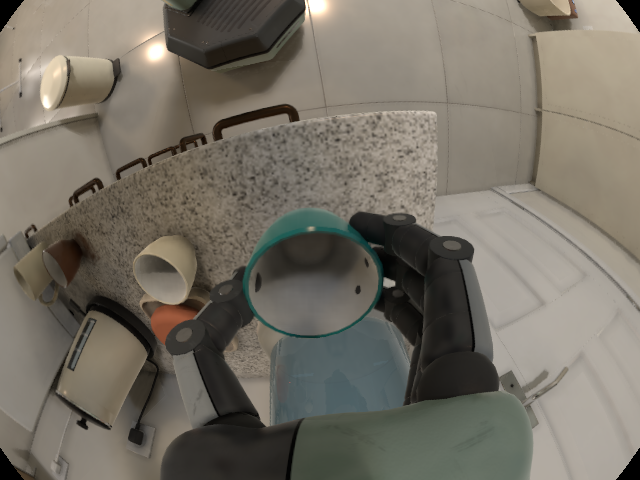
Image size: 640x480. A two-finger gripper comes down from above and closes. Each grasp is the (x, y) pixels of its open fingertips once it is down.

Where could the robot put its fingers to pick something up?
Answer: [[141, 240], [200, 286]]

